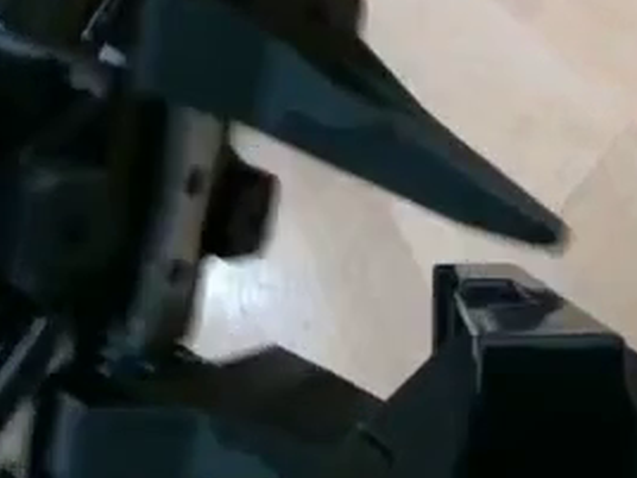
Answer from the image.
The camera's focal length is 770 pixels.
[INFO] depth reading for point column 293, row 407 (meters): 0.159
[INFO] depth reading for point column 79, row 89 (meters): 0.157
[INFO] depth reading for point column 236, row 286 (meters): 0.421
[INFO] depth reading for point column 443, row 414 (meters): 0.077
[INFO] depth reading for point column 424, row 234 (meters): 0.297
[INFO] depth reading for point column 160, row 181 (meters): 0.168
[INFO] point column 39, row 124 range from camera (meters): 0.157
